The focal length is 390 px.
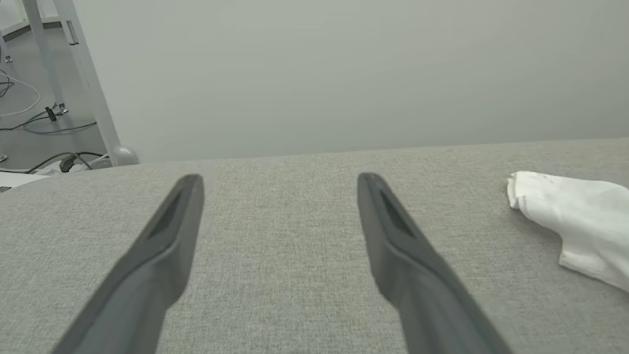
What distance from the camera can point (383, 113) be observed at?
0.59 metres

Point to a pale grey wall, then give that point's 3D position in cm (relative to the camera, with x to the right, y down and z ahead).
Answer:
(392, 8), at (9.8, -21.5, 49.7)

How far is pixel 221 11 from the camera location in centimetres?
49.2

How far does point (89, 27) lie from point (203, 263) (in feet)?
1.47

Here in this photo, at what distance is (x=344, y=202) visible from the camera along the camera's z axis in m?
0.29

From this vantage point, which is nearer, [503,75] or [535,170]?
[535,170]

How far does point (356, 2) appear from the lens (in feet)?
1.61

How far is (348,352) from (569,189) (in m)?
0.18

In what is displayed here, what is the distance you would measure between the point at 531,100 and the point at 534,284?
430 mm

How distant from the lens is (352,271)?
0.772ft

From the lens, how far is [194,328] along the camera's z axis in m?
0.20

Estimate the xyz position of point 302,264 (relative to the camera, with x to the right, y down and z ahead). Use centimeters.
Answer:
(-0.8, 5.4, 24.0)

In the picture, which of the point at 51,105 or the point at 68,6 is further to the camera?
the point at 51,105

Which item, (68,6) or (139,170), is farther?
(68,6)

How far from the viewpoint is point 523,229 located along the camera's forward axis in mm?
264

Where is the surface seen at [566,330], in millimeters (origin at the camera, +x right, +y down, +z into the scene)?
(122, 75, 204)

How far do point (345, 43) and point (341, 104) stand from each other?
0.09m

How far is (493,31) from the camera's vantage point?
0.52 m
